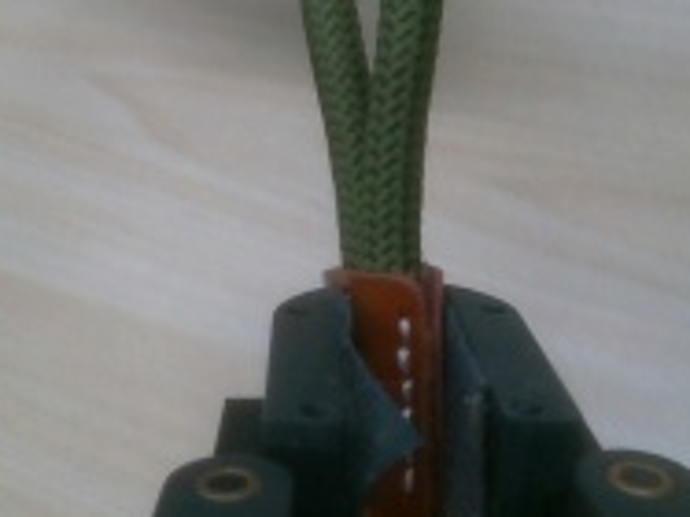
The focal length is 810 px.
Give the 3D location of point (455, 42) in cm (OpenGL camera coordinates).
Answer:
(2.9, 5.7, -21.8)

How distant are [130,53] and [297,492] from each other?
20.1cm

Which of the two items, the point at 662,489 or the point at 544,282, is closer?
the point at 662,489

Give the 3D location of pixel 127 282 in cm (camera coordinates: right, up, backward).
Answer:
(-5.9, -0.7, -21.6)

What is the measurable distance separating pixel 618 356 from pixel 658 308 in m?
0.014

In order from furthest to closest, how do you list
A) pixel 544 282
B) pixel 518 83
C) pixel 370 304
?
pixel 518 83 > pixel 544 282 > pixel 370 304

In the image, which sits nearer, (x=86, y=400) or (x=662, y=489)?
(x=662, y=489)

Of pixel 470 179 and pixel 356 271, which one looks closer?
pixel 356 271

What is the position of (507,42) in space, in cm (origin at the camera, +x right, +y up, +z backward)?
(4.2, 5.6, -21.4)

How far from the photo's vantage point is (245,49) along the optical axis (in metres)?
0.235

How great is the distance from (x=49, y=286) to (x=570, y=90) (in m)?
0.148

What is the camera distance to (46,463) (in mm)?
202

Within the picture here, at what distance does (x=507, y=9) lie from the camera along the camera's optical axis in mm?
218

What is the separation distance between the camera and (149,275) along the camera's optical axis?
215 millimetres

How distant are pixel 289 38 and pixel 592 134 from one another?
0.089m

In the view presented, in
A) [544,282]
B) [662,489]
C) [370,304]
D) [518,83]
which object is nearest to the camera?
[662,489]

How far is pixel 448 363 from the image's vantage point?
9.2 centimetres

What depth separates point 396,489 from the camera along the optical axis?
0.295 feet

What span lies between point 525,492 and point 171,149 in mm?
176

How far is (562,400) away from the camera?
0.077 metres

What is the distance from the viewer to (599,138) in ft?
0.649

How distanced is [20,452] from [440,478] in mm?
152

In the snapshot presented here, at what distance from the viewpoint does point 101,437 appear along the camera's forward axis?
20.1cm
